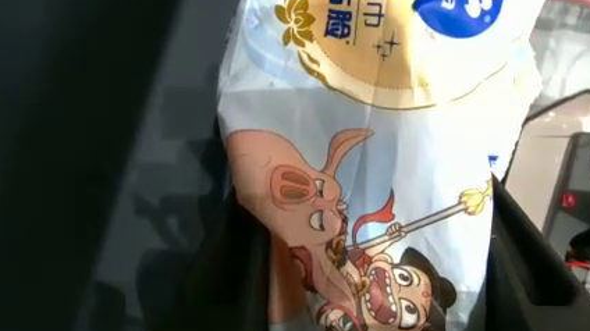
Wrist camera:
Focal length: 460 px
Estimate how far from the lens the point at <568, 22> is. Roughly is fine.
102 centimeters.
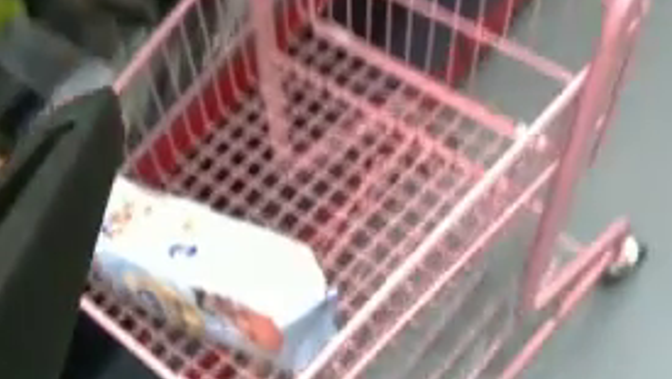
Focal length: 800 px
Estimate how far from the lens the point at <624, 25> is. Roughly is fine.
58 centimeters.
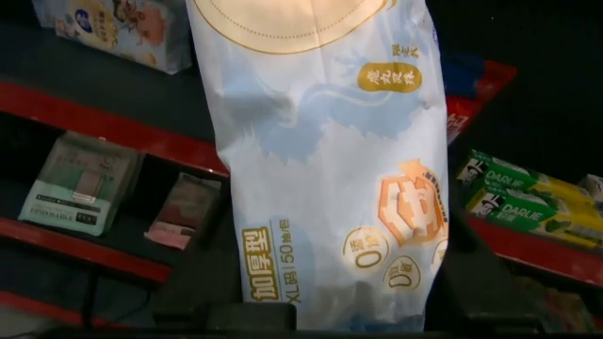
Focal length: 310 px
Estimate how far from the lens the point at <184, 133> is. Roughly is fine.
42 centimeters.
